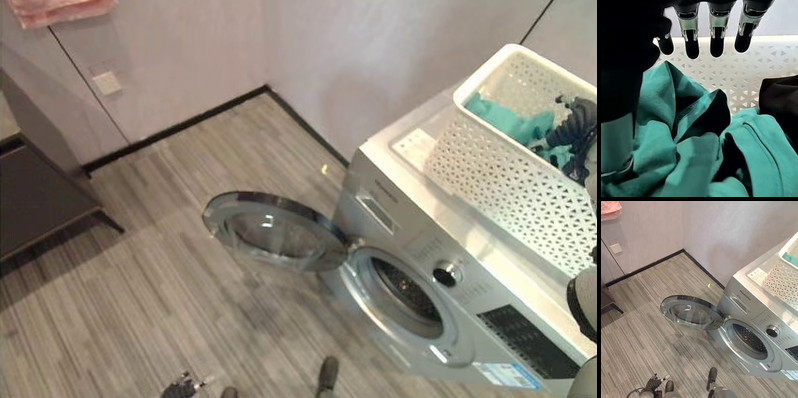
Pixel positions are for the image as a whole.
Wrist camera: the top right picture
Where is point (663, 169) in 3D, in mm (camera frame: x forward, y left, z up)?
(90, 18, -36)

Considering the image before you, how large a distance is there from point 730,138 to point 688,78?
81 millimetres

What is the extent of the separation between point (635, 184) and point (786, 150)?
0.306 ft

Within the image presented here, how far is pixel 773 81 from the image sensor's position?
22.7 cm

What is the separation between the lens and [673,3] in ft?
0.203

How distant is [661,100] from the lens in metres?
0.141

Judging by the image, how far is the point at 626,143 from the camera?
7.3 centimetres

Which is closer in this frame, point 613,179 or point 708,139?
point 613,179

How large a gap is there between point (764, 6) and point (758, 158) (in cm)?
9.0

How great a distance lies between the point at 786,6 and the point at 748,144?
0.407 meters

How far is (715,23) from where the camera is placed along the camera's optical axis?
143mm

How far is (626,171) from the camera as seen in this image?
80mm

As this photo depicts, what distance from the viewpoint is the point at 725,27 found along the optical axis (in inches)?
5.75

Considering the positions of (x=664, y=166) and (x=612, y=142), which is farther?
(x=664, y=166)

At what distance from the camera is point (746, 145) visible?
0.118m

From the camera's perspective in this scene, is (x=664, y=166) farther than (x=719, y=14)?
No

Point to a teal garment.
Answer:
(701, 166)

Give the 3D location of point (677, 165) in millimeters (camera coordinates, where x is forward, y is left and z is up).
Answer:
(94, 11, -35)
